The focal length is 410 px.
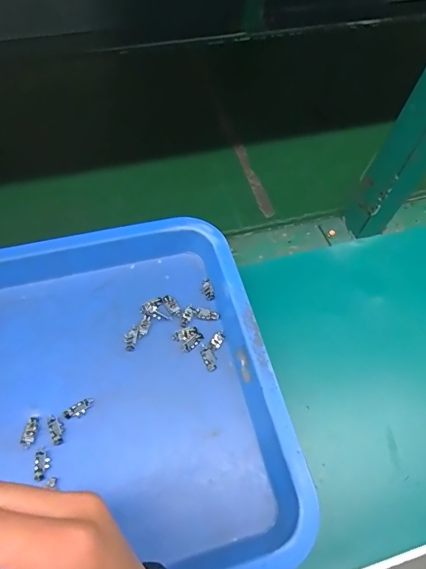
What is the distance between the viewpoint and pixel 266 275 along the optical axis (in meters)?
0.471

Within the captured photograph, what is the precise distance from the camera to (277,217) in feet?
1.712

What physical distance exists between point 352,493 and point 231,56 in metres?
0.696

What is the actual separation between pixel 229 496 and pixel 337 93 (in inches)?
30.81

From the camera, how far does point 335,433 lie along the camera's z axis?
396 mm

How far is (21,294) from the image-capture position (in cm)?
43.7

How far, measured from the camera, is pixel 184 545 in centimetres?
33.8

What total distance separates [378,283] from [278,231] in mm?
131

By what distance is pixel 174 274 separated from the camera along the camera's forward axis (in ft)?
1.511

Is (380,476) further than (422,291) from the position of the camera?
No

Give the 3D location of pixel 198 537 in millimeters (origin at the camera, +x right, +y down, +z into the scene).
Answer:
(-12, 213, 341)

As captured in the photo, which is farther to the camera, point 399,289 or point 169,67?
point 169,67

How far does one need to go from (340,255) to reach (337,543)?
0.973 feet

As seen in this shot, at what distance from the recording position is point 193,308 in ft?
1.432

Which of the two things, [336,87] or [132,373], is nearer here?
[132,373]

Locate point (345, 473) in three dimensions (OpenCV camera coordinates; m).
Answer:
(0.121, 0.174, 0.375)

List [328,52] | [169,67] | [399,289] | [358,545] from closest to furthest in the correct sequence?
1. [358,545]
2. [399,289]
3. [169,67]
4. [328,52]

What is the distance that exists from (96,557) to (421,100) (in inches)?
16.06

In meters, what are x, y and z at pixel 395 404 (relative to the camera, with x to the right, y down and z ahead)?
(0.185, 0.122, 0.417)

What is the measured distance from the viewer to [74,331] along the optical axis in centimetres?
41.7

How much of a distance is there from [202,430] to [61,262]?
0.229 m

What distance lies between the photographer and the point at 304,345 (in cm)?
43.8

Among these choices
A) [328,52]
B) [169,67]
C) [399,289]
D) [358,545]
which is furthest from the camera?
[328,52]
